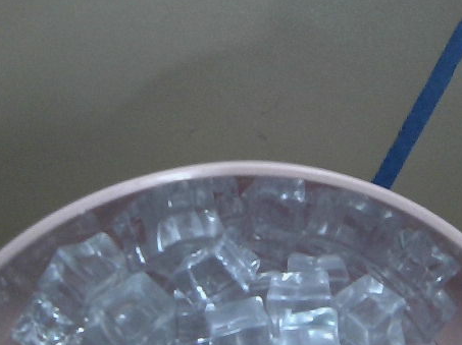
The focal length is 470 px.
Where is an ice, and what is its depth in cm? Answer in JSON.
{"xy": [238, 323], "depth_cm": 16.8}
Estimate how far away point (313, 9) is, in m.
0.219
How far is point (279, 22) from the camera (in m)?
0.219
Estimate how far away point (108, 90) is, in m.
0.218
